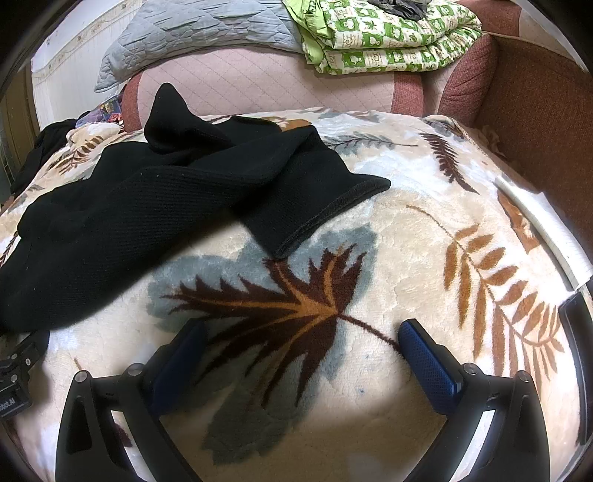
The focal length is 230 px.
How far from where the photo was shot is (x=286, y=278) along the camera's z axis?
0.422 feet

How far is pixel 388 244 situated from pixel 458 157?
0.26 m

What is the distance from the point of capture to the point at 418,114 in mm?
429

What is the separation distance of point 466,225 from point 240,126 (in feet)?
0.96

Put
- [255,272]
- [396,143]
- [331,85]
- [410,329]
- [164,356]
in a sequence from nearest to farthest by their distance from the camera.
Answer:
[164,356]
[410,329]
[255,272]
[396,143]
[331,85]

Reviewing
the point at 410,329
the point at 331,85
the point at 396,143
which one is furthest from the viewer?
the point at 331,85

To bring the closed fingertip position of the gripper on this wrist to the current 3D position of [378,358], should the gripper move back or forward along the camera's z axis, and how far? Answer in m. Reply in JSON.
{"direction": "back", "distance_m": 0.032}

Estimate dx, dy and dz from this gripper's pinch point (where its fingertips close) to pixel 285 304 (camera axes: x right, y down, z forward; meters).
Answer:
(-0.010, -0.011, -0.011)

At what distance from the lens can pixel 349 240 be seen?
5.75 inches

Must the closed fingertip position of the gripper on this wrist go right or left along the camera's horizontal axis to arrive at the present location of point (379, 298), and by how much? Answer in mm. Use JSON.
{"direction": "right", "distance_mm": 41}

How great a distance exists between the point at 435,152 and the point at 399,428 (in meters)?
0.32

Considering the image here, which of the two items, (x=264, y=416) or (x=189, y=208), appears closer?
(x=264, y=416)

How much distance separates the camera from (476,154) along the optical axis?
0.30 m

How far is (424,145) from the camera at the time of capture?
26.8cm

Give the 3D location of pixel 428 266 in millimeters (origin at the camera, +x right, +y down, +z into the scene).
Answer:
(80, 7, 130)

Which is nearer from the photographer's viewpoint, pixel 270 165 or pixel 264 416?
pixel 264 416

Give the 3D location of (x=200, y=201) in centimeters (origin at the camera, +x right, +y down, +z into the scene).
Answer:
(-5.6, -3.0, 11.5)

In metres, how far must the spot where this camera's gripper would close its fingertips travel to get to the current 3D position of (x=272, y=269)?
0.03

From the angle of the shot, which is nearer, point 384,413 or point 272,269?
point 384,413

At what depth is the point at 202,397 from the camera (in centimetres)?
8.2

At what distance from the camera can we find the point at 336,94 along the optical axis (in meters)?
0.40

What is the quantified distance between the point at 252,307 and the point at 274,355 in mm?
28

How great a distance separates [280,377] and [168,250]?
4.32 inches

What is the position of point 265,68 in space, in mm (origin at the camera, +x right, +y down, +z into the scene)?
(-78, -398, 359)

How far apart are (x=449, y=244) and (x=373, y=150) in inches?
5.88

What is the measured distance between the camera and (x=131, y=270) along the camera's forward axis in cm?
11.2

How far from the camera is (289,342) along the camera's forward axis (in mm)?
104
